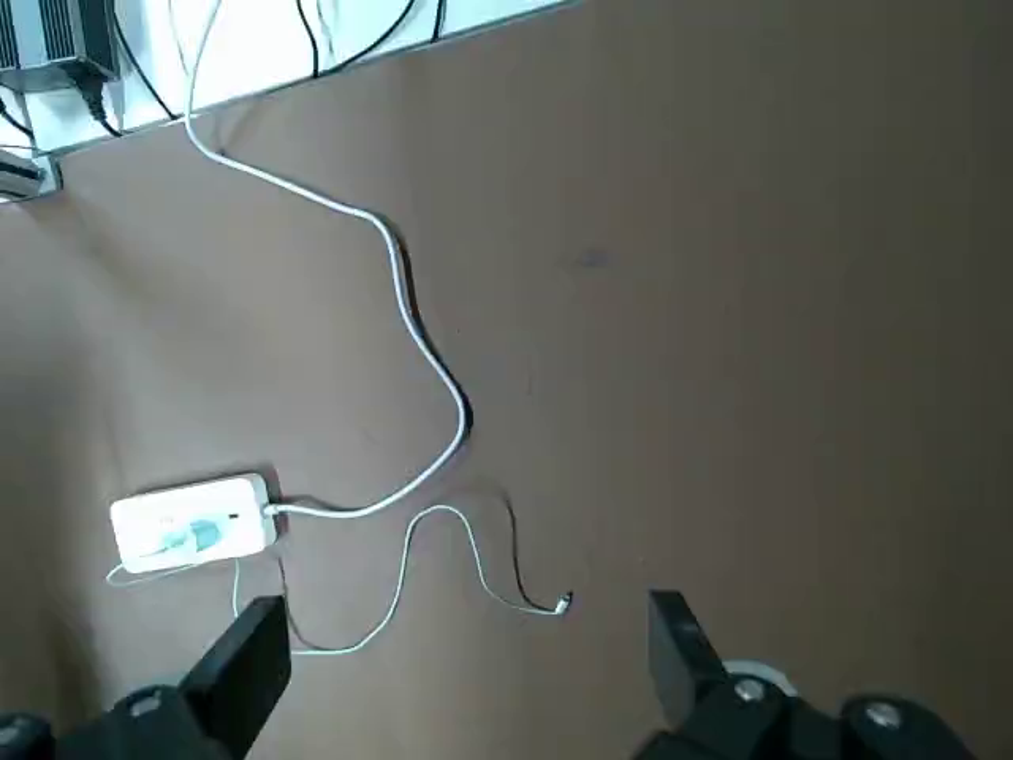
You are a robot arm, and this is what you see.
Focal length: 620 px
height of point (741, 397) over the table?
0.0cm

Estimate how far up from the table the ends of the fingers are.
51.2cm

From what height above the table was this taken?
66.1cm

